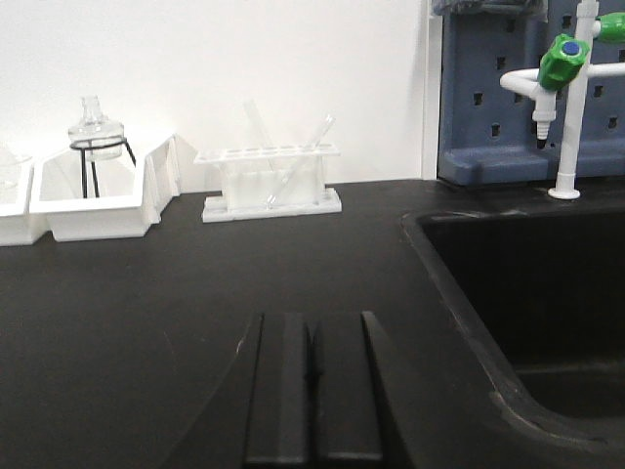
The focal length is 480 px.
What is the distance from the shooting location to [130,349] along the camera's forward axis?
0.455m

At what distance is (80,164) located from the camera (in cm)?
77.9

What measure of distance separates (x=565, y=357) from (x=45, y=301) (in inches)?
30.29

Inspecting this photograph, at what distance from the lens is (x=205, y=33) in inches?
31.90

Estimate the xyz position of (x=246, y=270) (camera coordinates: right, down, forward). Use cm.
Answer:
(-7.8, 6.4, 59.5)

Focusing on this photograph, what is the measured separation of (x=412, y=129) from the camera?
0.882 meters

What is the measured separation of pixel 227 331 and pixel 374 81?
548 mm

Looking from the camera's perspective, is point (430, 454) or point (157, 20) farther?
point (157, 20)

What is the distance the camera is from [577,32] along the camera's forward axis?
2.225 feet

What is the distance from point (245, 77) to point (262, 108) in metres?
0.059

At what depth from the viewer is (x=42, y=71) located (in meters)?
0.826

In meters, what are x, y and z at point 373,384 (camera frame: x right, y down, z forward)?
(0.012, 0.031, 0.091)

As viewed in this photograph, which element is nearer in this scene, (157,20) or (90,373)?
(90,373)

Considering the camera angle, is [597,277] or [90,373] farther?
[597,277]

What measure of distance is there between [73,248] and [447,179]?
23.82 inches

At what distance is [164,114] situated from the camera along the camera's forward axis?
2.816 ft

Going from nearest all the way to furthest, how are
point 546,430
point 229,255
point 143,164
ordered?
point 546,430, point 229,255, point 143,164

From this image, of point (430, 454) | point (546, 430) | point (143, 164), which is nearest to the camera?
point (430, 454)

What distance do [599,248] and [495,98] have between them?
29.7 centimetres

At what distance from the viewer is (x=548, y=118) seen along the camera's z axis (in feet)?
1.876

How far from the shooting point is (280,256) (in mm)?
625

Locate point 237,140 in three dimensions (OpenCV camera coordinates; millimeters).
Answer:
(-131, -142, 879)

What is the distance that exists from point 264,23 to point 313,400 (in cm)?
80.9
